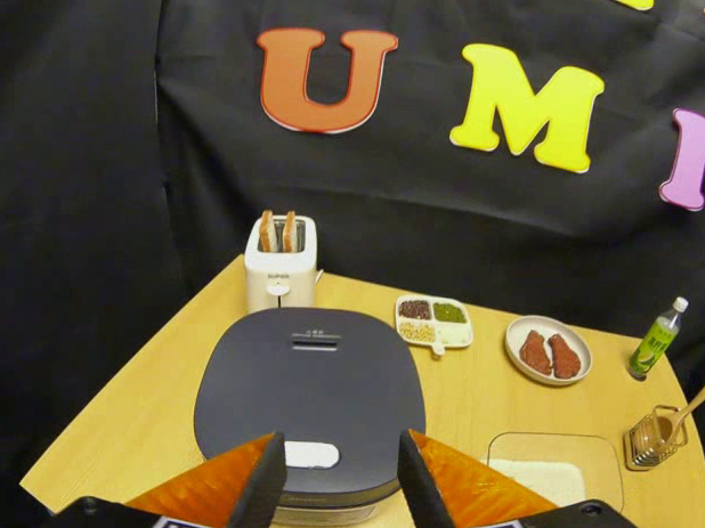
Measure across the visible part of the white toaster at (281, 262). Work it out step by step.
Physical size ≈ 11.7 cm
Edge pixels: (244, 265), (316, 261)
Size in pixels = sqrt((316 - 244)^2 + (265 - 261)^2) = 72 px
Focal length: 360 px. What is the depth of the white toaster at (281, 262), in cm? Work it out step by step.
Depth = focal length * physical size / size in pixels = 360 * 11.7 / 72 = 58.5 cm
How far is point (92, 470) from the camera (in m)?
0.324
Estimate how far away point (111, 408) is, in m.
0.420
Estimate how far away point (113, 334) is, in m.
0.815
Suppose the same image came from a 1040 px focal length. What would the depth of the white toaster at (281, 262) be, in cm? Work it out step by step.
Depth = focal length * physical size / size in pixels = 1040 * 11.7 / 72 = 169.0 cm
